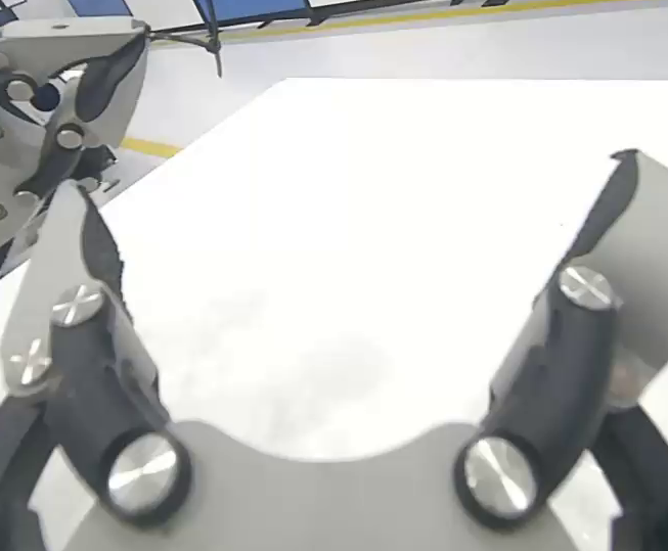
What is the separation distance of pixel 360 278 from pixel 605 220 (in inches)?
11.85

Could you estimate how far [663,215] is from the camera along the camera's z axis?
0.09 m

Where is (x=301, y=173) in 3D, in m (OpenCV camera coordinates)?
(-0.033, -0.122, 0.522)

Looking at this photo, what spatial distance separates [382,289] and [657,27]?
1.85m

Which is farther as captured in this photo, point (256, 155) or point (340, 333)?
point (256, 155)

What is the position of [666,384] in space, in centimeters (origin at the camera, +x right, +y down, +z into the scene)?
(17.7, 5.3, 26.2)

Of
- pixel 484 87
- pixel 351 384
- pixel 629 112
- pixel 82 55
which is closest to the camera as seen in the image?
pixel 82 55

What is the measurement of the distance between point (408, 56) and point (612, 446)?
7.296ft

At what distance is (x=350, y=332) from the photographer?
14.01 inches

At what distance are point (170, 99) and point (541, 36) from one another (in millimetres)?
2093

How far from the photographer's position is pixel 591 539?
0.23 meters

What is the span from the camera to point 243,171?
0.57 metres

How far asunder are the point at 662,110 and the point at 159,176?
59.8 centimetres

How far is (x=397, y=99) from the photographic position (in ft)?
1.81

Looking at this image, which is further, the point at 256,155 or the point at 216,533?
the point at 256,155

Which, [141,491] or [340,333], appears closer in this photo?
[141,491]

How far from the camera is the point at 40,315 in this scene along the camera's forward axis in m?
0.09

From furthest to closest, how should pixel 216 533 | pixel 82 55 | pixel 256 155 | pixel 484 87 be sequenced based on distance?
pixel 256 155
pixel 484 87
pixel 82 55
pixel 216 533

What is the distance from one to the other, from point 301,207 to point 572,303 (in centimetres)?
41.3

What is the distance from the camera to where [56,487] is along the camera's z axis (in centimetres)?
34.9

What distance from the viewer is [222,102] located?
7.733 ft

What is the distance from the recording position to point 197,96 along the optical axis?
255.5cm

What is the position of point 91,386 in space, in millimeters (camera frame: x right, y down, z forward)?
(-37, 16, 78)
